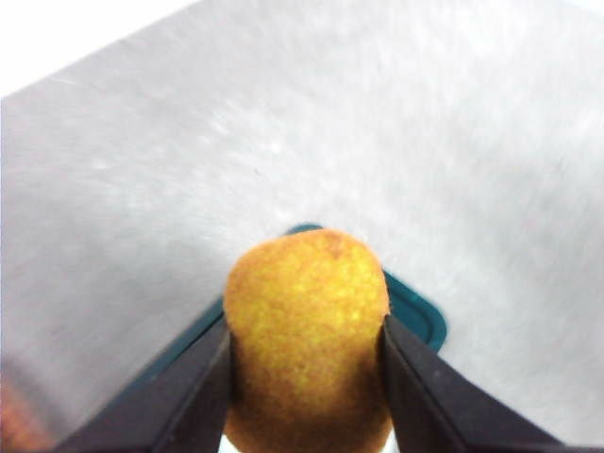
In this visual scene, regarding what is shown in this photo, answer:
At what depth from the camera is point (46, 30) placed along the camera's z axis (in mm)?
478

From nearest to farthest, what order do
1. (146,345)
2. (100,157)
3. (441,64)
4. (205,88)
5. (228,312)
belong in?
(228,312) < (146,345) < (100,157) < (205,88) < (441,64)

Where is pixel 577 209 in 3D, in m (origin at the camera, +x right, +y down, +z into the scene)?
(0.273, -0.018, 0.439)

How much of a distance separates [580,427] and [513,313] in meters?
0.10

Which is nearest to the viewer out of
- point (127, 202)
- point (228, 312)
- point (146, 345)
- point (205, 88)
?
point (228, 312)

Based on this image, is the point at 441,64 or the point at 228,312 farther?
the point at 441,64

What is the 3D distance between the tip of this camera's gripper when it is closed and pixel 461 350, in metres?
0.27

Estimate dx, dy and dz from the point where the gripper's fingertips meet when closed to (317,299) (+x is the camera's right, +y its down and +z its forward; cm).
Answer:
(0.1, -1.1, -1.2)

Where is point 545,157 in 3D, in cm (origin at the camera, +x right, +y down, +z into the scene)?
(26.1, -7.8, 47.8)

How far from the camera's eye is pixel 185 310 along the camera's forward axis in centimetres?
35.2

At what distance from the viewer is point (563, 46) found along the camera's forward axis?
1.975 ft

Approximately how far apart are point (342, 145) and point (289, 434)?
38.8 centimetres

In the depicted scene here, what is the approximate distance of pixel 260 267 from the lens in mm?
121

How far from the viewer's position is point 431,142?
1.573 ft

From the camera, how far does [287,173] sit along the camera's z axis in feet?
1.45

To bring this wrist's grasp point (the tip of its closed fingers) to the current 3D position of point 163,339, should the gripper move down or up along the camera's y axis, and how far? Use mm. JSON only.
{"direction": "down", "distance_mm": 59}

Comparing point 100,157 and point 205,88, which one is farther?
point 205,88

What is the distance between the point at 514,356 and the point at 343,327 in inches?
11.67

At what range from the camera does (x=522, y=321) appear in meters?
0.37

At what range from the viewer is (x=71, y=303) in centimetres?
34.9

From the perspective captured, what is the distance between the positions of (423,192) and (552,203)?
0.13m

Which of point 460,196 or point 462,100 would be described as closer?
point 460,196

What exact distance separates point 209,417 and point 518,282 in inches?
14.12

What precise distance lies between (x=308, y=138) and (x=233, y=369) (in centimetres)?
38.2

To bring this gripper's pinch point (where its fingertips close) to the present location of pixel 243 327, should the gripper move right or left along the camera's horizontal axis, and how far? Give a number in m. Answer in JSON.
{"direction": "left", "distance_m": 0.019}

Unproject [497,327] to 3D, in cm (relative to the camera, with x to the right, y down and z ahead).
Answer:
(15.8, 8.5, 36.1)

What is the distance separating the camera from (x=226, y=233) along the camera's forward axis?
39.6 centimetres
